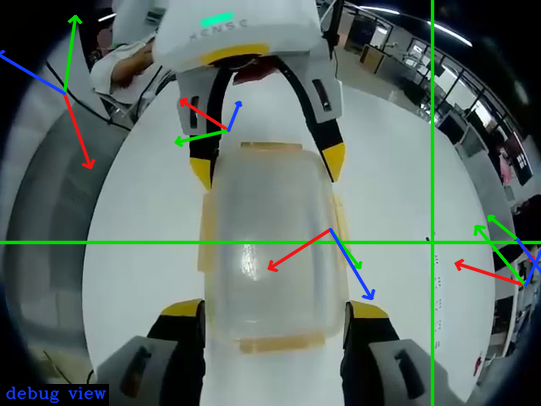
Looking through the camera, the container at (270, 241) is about 6.5 inches away.
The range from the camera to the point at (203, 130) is 4.9 inches.
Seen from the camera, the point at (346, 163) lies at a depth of 10.4 inches.
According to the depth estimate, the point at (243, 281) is 5.9 inches from the camera.
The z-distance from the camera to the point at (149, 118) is 11.4 inches.
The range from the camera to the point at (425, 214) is 9.5 inches.
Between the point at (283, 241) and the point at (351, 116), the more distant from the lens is the point at (351, 116).
